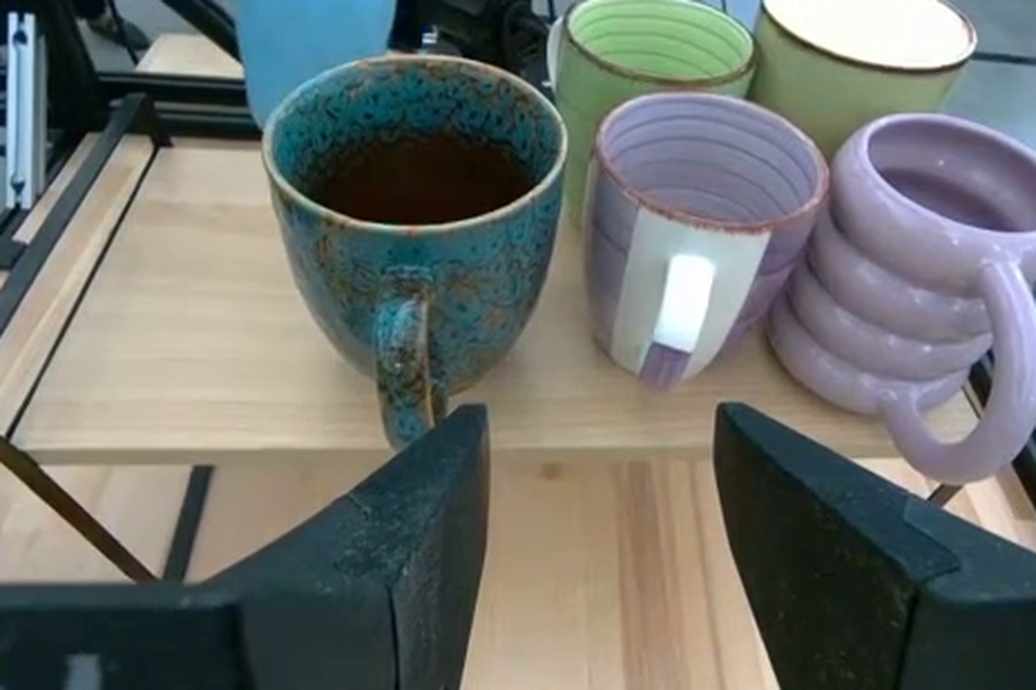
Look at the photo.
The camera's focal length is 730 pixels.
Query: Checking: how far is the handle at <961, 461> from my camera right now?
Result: about 25.3 cm
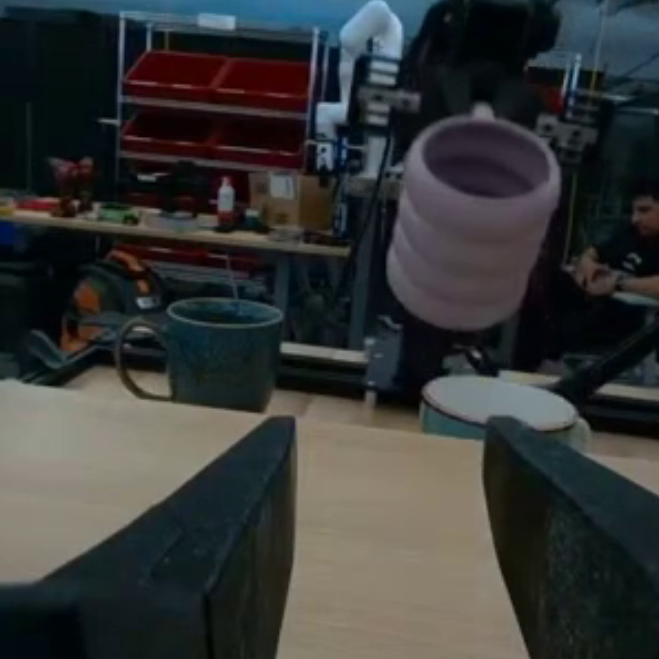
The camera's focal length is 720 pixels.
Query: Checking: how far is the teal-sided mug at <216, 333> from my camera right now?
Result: about 61.5 cm
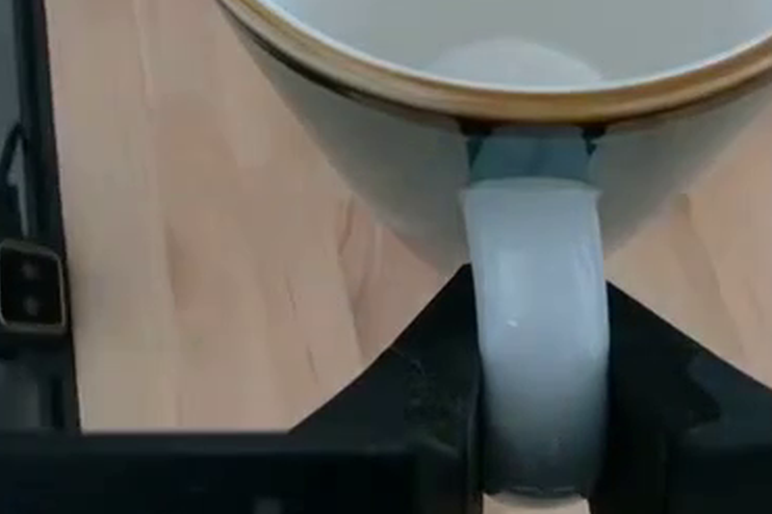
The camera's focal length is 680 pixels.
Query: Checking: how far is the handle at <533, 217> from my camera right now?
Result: about 7.8 cm
